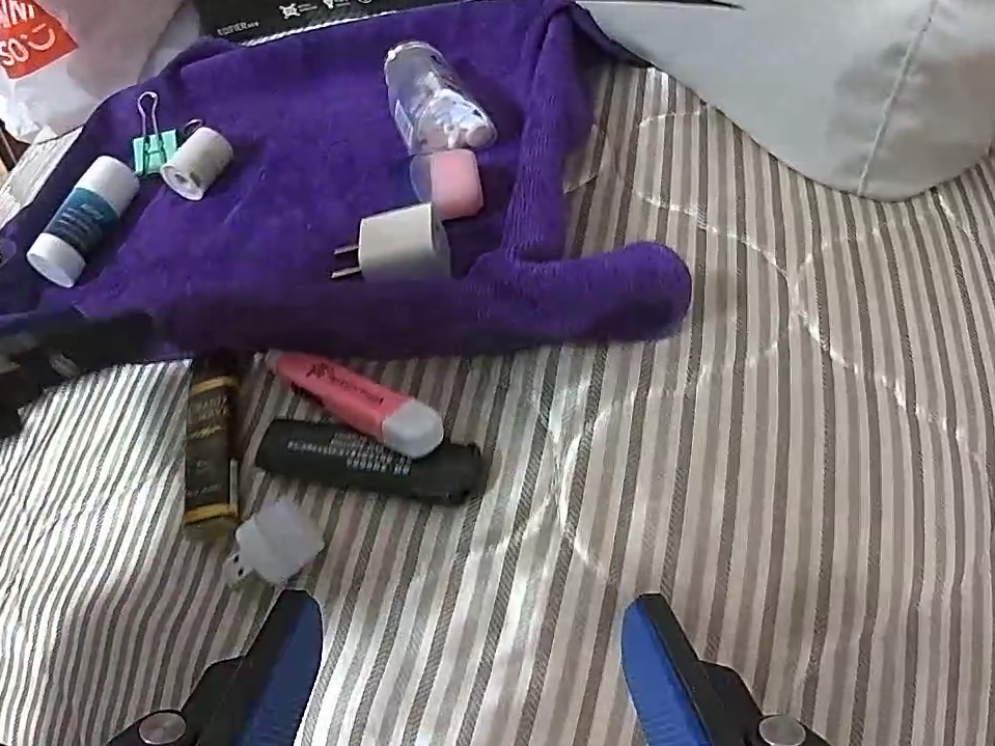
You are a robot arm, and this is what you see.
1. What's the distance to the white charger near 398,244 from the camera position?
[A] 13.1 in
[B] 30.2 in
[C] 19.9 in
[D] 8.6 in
D
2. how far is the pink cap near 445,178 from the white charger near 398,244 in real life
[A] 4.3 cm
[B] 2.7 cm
A
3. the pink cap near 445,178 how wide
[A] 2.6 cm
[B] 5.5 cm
A
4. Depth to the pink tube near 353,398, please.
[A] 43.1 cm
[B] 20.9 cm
B
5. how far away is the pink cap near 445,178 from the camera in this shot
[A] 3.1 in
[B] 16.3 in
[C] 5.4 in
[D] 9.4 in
D
